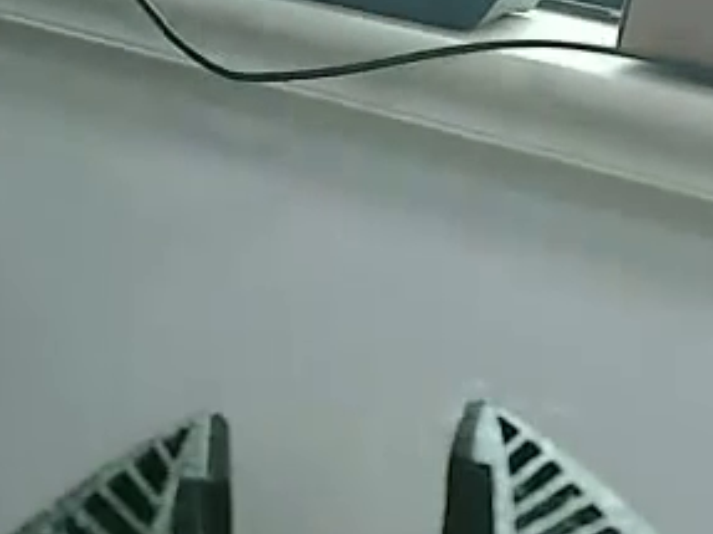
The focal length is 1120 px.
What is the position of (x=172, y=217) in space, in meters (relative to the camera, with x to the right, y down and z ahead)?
(-0.081, -0.022, 0.494)

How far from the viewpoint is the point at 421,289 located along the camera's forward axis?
0.45 metres

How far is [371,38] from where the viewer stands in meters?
0.40

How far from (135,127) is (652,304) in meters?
0.23

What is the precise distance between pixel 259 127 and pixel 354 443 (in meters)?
0.14

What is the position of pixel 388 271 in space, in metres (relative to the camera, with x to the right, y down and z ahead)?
(0.013, 0.002, 0.453)

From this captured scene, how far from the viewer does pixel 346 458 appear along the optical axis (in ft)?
1.56

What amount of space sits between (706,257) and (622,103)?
2.83 inches

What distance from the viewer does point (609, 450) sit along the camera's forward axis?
1.400ft

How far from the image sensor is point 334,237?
461mm

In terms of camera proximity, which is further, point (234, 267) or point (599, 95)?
point (234, 267)

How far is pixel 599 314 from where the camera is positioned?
0.42 m

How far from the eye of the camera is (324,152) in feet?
1.50

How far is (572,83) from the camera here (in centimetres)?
37.0

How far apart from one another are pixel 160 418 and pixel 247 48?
0.18 meters

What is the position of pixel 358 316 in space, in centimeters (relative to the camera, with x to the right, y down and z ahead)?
(0.1, 2.0, 46.2)

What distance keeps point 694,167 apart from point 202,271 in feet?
0.73

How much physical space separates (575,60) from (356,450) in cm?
18.9

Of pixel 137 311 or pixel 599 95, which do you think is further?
pixel 137 311

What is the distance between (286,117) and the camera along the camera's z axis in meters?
0.46
